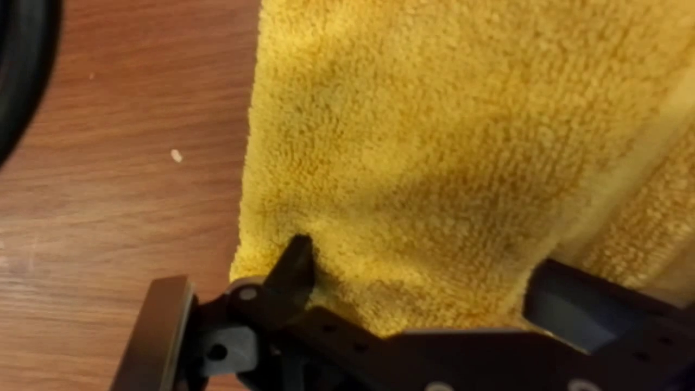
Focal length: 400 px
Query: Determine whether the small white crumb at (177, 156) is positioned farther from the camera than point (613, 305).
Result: Yes
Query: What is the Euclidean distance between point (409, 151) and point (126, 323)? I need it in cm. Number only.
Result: 15.8
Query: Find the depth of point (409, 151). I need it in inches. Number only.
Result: 5.1
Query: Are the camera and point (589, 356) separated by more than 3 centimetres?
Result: Yes
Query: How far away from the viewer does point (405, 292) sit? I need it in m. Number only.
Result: 0.142
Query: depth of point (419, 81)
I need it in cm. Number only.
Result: 12.5
